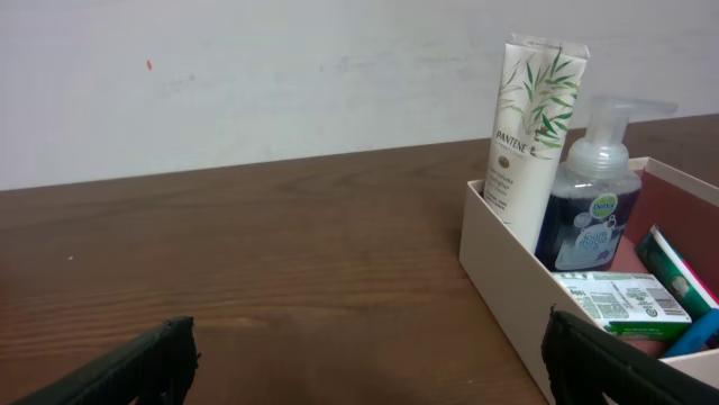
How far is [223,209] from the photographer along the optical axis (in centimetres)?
48.8

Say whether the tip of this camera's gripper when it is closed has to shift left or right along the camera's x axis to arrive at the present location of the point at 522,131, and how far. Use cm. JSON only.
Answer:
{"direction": "right", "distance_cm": 11.4}

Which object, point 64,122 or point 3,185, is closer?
point 64,122

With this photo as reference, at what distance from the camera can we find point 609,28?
1.884 ft

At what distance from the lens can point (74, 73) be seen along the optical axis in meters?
0.51

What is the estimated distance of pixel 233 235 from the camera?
0.43 meters

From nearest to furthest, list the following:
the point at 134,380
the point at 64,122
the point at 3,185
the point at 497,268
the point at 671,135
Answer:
the point at 134,380
the point at 497,268
the point at 64,122
the point at 3,185
the point at 671,135

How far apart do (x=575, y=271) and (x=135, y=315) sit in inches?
15.97

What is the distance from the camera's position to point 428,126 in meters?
0.62

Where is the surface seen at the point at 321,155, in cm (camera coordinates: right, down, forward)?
(-6.8, -8.0, 61.9)

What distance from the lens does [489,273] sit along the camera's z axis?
0.30 meters

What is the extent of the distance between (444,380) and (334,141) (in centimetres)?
42.9

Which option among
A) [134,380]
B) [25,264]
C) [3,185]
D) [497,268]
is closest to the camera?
[134,380]

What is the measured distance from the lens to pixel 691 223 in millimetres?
315

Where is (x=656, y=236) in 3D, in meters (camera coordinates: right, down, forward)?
(0.277, 0.031, 0.339)

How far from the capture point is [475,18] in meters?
0.54

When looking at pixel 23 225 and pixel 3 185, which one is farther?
pixel 3 185

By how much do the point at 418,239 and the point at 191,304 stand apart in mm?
240

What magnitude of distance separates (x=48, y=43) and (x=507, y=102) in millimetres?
585

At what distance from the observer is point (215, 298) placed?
346mm

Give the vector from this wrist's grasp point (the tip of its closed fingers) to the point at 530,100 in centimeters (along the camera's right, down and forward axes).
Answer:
(11.5, -10.3, 15.1)

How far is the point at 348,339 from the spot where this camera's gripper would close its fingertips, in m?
0.22

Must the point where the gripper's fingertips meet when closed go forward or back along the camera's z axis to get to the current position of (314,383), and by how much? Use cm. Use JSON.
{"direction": "forward", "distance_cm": 17.2}

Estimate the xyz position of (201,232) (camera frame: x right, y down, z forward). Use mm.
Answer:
(-196, 35, 443)

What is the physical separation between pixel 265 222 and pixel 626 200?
1.224 feet

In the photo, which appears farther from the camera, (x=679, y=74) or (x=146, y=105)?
(x=679, y=74)

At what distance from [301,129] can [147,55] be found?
0.775 ft
